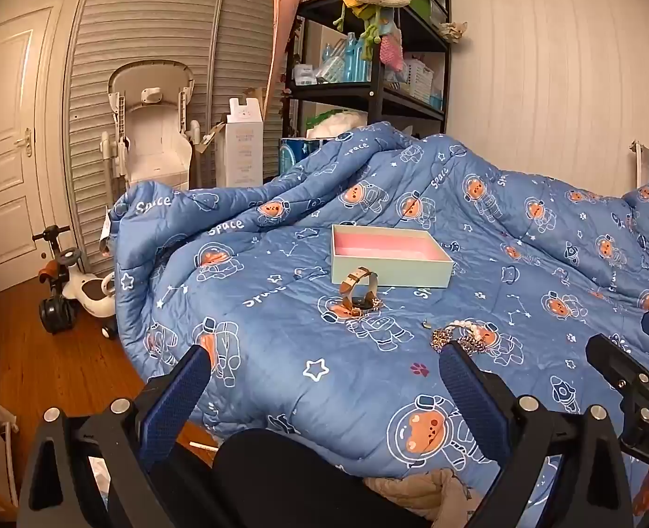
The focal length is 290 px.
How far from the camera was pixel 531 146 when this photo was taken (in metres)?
1.14

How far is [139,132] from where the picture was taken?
1.14 metres

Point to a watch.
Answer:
(360,291)

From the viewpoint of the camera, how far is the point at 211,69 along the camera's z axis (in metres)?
1.34

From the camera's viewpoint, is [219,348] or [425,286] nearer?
[219,348]

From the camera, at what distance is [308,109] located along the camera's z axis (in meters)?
2.05

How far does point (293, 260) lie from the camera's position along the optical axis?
1.653 ft

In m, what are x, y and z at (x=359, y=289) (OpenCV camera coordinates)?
(0.055, 0.039, 0.441)

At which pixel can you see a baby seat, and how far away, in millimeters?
(154, 131), 1207 millimeters

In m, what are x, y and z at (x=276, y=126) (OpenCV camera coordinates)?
(-0.355, -1.017, 1.928)

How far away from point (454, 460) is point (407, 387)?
93mm

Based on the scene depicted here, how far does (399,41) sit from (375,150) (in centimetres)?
55.0

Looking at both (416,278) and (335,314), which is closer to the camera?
(335,314)

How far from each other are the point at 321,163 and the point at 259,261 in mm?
400

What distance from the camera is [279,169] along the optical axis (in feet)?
3.11

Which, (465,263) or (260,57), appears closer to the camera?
(465,263)

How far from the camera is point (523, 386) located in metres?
0.25

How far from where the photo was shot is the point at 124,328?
0.38 meters

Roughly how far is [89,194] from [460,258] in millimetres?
1636

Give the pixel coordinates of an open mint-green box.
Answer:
(391, 258)
